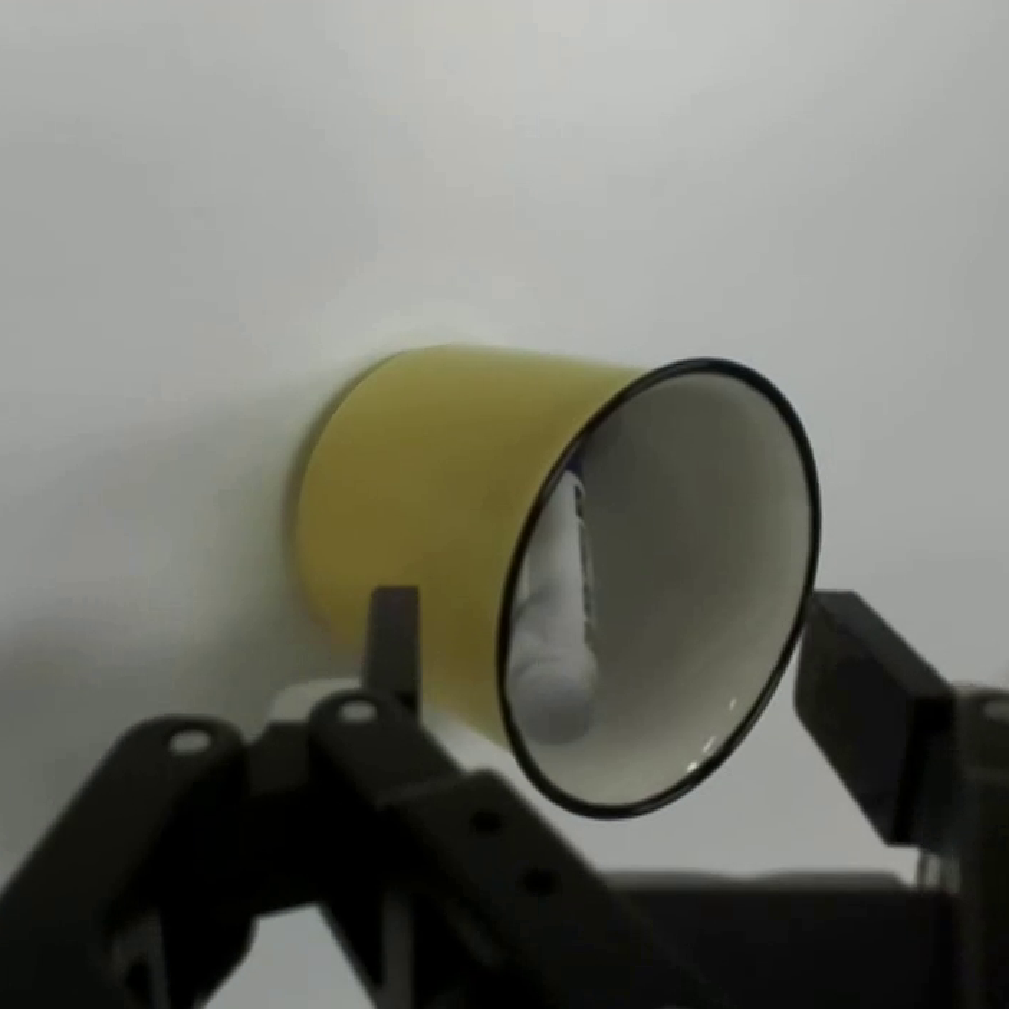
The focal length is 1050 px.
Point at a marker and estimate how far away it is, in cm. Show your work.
Location: (555, 610)
Opposite edges: (512, 605), (587, 605)
Size in pixels = 587 - 512 = 75 px
Physical size ≈ 1.3 cm
Distance = focal length × physical size / size in pixels = 1050 × 1.3 / 75 = 18.2 cm
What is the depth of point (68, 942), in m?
0.087
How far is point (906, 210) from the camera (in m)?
0.380
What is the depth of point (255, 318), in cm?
23.5
